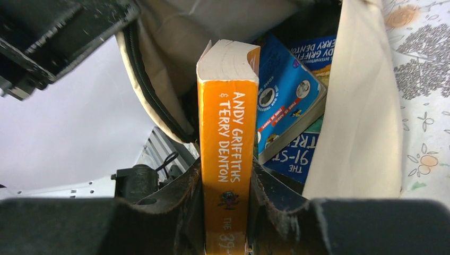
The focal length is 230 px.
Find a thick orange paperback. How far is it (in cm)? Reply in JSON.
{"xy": [225, 122], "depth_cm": 8.6}
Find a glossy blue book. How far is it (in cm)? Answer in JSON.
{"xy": [286, 101], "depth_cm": 29.6}
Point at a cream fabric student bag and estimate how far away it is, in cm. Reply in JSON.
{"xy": [361, 106], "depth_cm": 24.9}
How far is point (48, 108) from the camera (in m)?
0.557
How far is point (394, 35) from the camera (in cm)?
28.5
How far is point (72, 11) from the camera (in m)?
0.149
